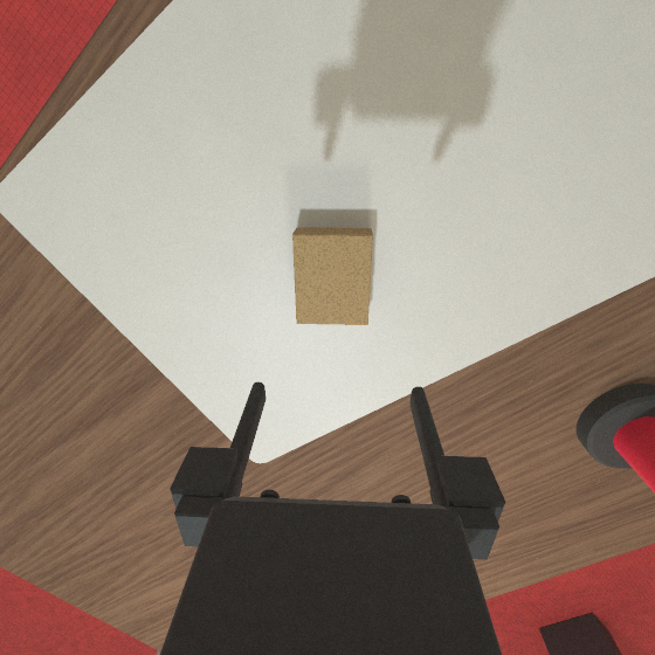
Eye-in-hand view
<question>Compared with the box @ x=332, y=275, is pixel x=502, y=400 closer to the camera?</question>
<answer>nope</answer>
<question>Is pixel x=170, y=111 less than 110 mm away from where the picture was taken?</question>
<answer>nope</answer>
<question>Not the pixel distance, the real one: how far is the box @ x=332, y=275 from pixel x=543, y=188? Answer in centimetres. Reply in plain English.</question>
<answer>Measured in 3D, the distance from the box @ x=332, y=275 to pixel x=543, y=188 is 16.6 cm.</answer>
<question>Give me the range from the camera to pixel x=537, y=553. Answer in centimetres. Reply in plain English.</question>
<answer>Along the camera's viewing axis, pixel x=537, y=553 is 44.8 cm out.</answer>
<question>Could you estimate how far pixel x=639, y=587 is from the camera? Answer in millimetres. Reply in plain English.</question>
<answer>Pixel x=639, y=587 has a depth from the camera of 1552 mm.</answer>
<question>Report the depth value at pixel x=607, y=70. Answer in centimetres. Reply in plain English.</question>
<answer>In this image, the depth of pixel x=607, y=70 is roughly 22.7 cm.</answer>
